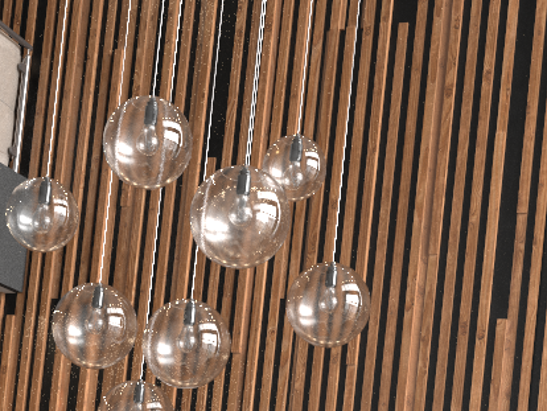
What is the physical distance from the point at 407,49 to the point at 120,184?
5.21ft

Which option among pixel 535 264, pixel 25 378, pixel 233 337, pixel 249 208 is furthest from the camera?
pixel 25 378

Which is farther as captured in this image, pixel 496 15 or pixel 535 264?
pixel 496 15

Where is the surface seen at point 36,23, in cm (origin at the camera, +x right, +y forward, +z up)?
(-131, 677, 97)

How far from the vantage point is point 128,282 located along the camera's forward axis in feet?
19.8

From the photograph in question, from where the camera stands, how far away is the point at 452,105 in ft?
18.6

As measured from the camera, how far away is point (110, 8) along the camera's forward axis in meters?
6.58

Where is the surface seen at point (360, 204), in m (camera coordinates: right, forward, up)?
(0.41, 5.72, 0.00)

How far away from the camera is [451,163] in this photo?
5.62 m

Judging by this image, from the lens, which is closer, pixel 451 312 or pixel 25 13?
pixel 451 312

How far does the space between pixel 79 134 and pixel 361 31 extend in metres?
1.56

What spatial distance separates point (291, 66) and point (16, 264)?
1.74 meters

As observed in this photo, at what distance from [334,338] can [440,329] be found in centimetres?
219

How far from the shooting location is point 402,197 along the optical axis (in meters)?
5.63

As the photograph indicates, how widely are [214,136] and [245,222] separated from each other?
346cm

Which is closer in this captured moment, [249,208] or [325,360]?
[249,208]

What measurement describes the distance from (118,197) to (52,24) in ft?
3.60

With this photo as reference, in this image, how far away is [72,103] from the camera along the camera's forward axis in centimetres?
651

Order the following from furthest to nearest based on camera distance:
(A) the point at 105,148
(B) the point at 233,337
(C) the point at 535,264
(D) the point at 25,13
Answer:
1. (D) the point at 25,13
2. (B) the point at 233,337
3. (C) the point at 535,264
4. (A) the point at 105,148

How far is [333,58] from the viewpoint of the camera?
5978 mm

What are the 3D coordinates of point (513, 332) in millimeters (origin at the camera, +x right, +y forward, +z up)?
(1066, 5243, -557)

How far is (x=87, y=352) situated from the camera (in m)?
3.14

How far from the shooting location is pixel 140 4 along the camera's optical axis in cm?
654
